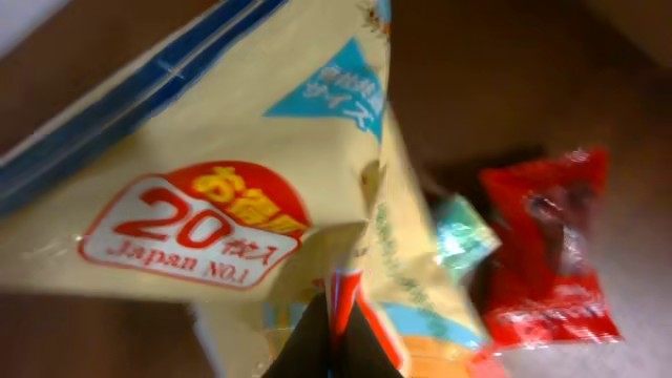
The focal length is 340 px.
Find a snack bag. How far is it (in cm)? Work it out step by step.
Location: (547, 305)
Opposite edges: (540, 160), (553, 342)
Apparent size = sqrt((553 - 540)^2 + (342 - 160)^2) = 182 px
Physical size: about 15.1 cm
Depth = focal length * physical size / apparent size = 340 * 15.1 / 182 = 28.2 cm
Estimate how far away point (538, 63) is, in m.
0.339
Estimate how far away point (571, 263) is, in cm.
27.1
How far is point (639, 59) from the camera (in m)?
0.345
